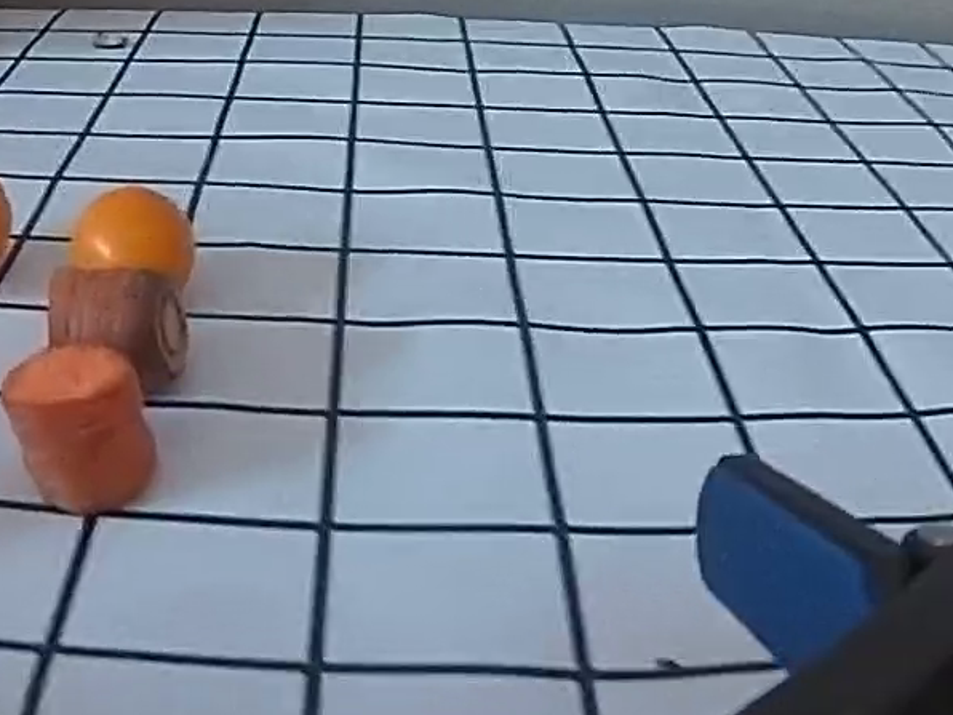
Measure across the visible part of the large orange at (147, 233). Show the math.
Physical size ~ 3.1 cm
Opposite edges: (75, 219), (194, 243)
Apparent size = sqrt((194 - 75)**2 + (243 - 219)**2) = 121 px
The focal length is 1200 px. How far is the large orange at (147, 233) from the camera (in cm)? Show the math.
Distance = focal length * physical size / apparent size = 1200 * 3.1 / 121 = 30.7 cm
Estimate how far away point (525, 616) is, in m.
0.207
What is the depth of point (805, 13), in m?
0.568
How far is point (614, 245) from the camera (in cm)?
34.7
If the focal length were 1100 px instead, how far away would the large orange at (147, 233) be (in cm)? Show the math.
Distance = focal length * physical size / apparent size = 1100 * 3.1 / 121 = 28.2 cm
